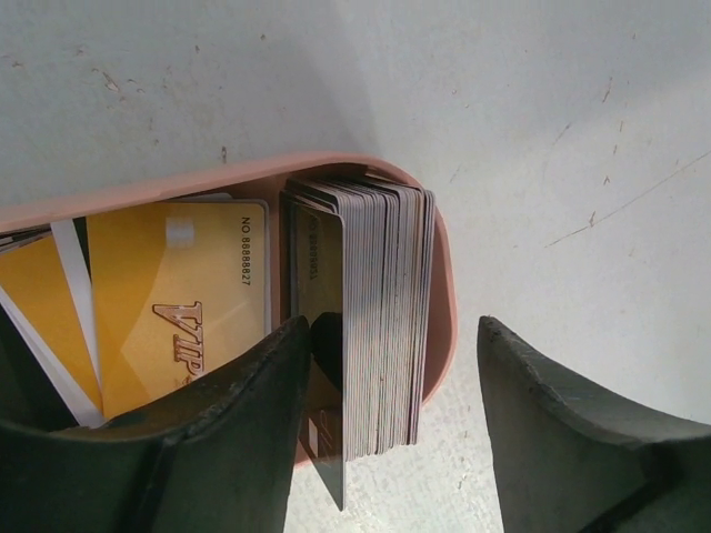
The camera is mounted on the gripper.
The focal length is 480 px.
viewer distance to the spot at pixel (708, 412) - 31 cm
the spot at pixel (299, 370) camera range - 13 cm
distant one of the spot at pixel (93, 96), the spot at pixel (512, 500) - The spot at pixel (93, 96)
